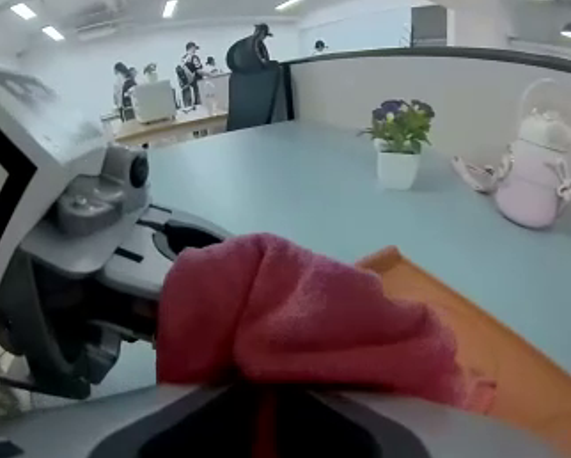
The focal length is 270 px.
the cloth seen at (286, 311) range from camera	100 mm
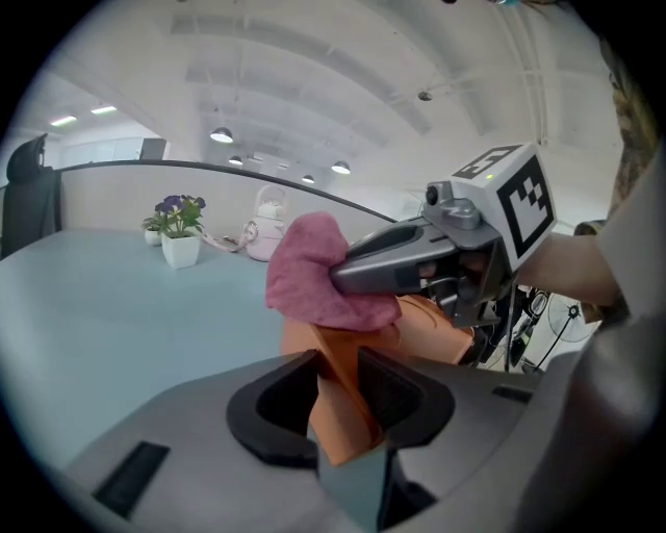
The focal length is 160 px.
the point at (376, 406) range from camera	70 mm
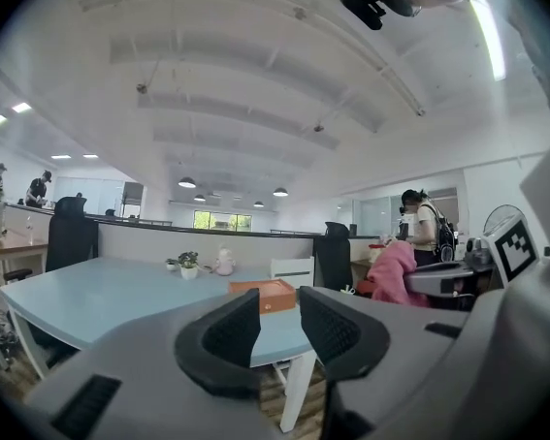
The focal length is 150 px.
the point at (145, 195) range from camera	4186 mm
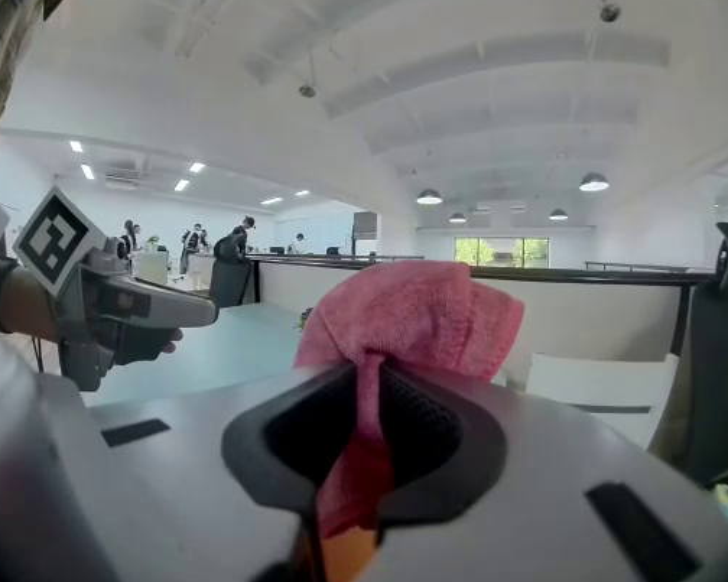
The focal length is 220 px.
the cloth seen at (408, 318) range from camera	101 mm
